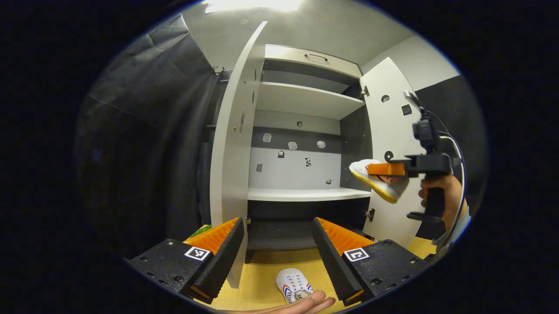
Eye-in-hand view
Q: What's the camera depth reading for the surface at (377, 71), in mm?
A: 332 mm
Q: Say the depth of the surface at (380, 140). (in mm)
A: 392 mm
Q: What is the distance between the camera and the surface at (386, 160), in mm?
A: 355 mm
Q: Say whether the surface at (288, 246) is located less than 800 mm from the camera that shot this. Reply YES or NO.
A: YES
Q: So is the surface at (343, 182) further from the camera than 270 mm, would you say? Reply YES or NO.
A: YES
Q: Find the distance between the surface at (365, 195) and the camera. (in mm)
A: 399 mm
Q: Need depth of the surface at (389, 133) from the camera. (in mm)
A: 343 mm
